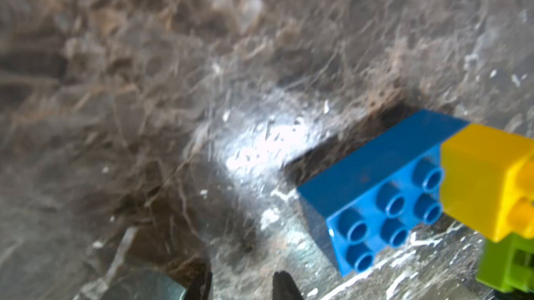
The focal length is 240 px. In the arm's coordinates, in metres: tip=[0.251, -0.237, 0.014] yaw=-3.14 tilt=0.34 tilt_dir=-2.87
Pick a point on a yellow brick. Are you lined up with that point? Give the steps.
Yellow brick: pixel (497, 174)
Spot straight below the gripper: (236, 270)
Offset right in the image ≈ 0.070 m
Offset up in the image ≈ 0.048 m
Image right, in the arm's axes = (cos(yaw), sin(yaw)) = (cos(-3.14), sin(-3.14)) = (-1.000, -0.002)
Image up, in the arm's axes = (-sin(yaw), cos(yaw)) = (0.002, -1.000)
Move = offset right × image right + offset up × image up = 0.070 × (-1.000, -0.002) + 0.048 × (0.002, -1.000) = (-0.070, -0.048) m
Goal = tip + move = (0.251, -0.237) + (-0.070, -0.048) = (0.181, -0.285) m
Length of the move = √((-0.070)² + (-0.048)²) = 0.085 m
Lined up (within 0.02 m)? 0.085 ≥ 0.02, so no
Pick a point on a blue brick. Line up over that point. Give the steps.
Blue brick: pixel (374, 195)
Spot straight below the gripper: (236, 270)
Offset right in the image ≈ 0.044 m
Offset up in the image ≈ 0.036 m
Image right, in the arm's axes = (cos(yaw), sin(yaw)) = (cos(-3.14), sin(-3.14)) = (-1.000, -0.002)
Image up, in the arm's axes = (-sin(yaw), cos(yaw)) = (0.002, -1.000)
Move = offset right × image right + offset up × image up = 0.044 × (-1.000, -0.002) + 0.036 × (0.002, -1.000) = (-0.044, -0.036) m
Goal = tip + move = (0.251, -0.237) + (-0.044, -0.036) = (0.207, -0.273) m
Length of the move = √((-0.044)² + (-0.036)²) = 0.057 m
Lined up before the move (within 0.02 m)? 0.057 ≥ 0.02, so no
